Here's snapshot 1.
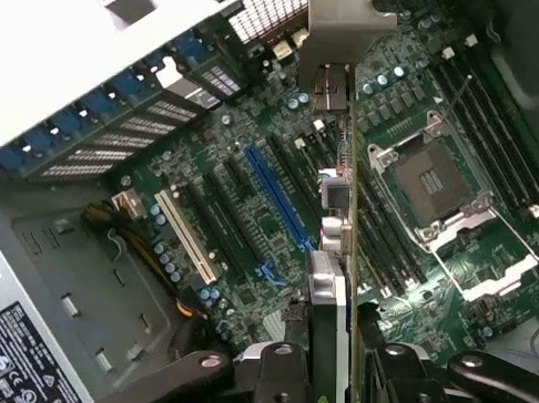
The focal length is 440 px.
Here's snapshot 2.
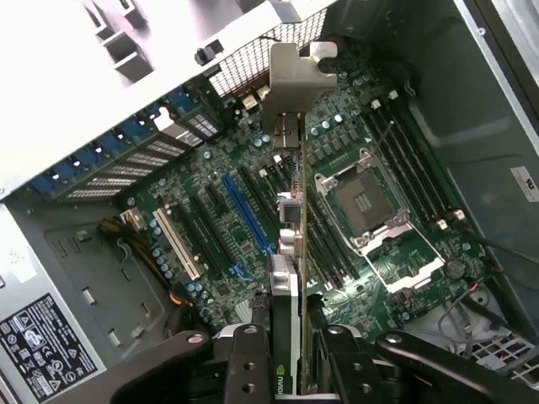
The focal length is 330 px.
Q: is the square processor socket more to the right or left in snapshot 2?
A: right
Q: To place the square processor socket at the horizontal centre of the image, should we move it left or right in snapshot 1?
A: left
